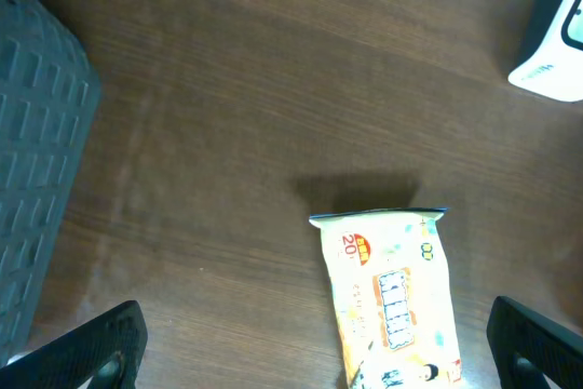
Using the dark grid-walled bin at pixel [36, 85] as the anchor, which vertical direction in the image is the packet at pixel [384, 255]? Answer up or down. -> down
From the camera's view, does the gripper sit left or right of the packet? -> left
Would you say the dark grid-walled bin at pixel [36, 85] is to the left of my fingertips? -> Yep
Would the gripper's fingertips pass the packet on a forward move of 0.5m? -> Yep
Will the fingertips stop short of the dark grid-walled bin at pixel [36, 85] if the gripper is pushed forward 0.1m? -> Yep
